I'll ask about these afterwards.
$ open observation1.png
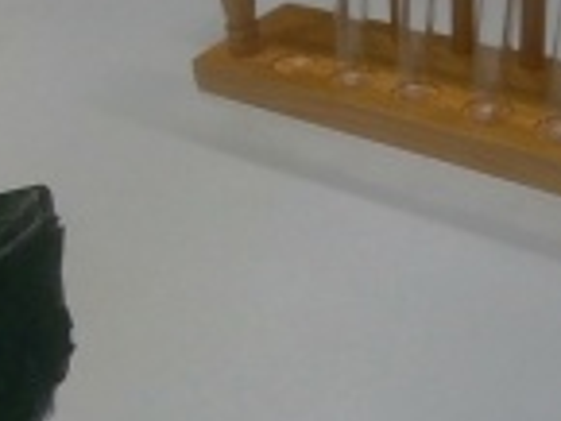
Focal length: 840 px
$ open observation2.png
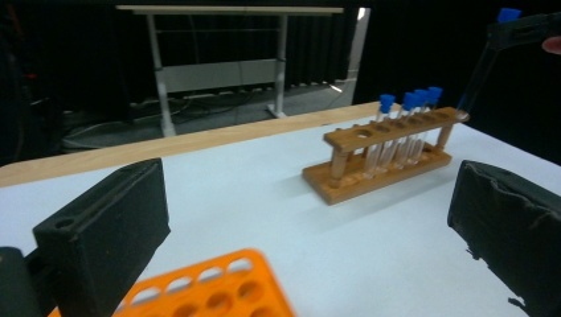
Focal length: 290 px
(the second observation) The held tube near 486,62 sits 13.0 inches from the camera.
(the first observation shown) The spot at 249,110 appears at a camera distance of 14.1 inches.
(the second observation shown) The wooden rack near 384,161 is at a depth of 15.9 inches.
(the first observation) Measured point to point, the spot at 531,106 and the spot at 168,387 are 6.5 inches apart.
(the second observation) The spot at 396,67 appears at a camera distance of 54.0 inches.
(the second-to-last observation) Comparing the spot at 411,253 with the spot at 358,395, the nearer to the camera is the spot at 358,395.
